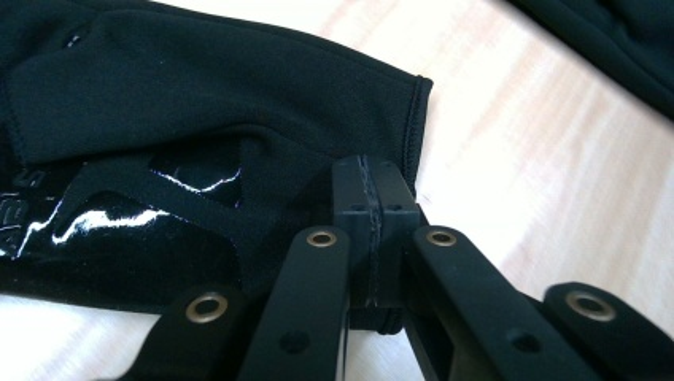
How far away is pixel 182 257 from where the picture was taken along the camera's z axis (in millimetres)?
91

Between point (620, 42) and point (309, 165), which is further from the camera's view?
point (620, 42)

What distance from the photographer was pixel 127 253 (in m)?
0.088

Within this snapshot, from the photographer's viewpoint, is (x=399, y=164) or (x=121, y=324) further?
(x=399, y=164)

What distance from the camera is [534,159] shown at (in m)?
0.134

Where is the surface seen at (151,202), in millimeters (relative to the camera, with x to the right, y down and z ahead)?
(-50, 3, 92)

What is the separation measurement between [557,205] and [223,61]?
12.8 cm

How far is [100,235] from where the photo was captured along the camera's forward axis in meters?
0.088

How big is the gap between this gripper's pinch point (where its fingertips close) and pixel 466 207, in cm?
3.8

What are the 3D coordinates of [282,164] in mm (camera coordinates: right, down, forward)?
(-16, -8, 102)

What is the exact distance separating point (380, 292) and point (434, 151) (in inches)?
2.48

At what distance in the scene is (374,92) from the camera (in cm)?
11.5

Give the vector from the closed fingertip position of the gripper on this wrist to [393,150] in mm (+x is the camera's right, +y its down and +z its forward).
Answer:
(8, -15, 0)

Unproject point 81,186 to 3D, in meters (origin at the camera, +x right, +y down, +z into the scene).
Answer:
(-0.067, -0.001, 0.090)

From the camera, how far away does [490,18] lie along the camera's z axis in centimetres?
15.4

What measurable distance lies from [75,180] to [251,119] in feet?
0.161

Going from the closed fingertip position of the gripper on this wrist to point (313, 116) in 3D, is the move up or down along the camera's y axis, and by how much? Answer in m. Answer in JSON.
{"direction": "up", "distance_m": 0.026}

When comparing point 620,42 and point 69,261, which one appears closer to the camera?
point 69,261

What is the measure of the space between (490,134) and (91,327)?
14.6 centimetres

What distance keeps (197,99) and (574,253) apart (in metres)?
0.138

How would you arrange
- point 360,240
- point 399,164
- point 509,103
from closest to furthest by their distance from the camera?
point 360,240 → point 399,164 → point 509,103

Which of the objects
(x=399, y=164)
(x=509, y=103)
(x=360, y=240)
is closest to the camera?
(x=360, y=240)

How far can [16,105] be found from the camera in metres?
0.092

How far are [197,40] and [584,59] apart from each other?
163 mm

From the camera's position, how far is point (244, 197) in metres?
0.097

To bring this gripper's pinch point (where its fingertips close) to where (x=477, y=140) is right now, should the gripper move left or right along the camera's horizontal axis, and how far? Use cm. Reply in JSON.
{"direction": "right", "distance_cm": 4.4}

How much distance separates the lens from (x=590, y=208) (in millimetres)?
131
